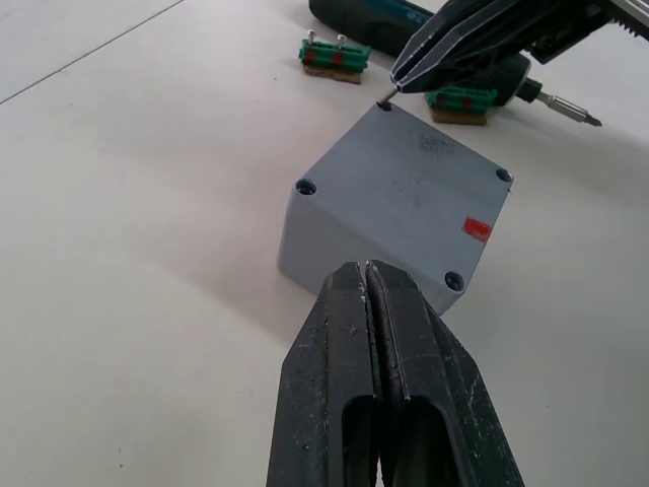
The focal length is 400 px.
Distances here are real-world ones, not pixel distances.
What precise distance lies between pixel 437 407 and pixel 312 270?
0.108 meters

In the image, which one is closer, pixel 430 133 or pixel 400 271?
pixel 400 271

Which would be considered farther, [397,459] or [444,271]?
[444,271]

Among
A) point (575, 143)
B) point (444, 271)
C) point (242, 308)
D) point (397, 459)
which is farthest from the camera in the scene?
point (575, 143)

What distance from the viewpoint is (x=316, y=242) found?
0.149m

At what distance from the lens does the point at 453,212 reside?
14.8 cm

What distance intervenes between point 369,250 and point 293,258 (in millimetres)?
38

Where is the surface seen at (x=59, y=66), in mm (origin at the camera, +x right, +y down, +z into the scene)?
(-152, -100, 223)

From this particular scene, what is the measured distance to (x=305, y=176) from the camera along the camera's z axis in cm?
14.1

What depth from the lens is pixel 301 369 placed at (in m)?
0.063

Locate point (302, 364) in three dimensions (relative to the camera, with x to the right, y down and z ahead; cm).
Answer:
(-0.4, 1.9, 6.4)

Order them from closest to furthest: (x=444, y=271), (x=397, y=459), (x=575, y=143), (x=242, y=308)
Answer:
1. (x=397, y=459)
2. (x=444, y=271)
3. (x=242, y=308)
4. (x=575, y=143)

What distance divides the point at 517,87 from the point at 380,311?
0.256m

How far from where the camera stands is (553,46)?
0.174 meters

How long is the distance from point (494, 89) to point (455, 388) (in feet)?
0.848

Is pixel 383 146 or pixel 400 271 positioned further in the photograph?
pixel 383 146

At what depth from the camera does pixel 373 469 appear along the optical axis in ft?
0.199

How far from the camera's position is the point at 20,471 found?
11.9cm

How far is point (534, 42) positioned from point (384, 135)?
0.077m

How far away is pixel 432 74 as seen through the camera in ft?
0.558

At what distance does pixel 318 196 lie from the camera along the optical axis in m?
0.137

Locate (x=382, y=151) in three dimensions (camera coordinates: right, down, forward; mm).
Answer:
(22, -36, 158)
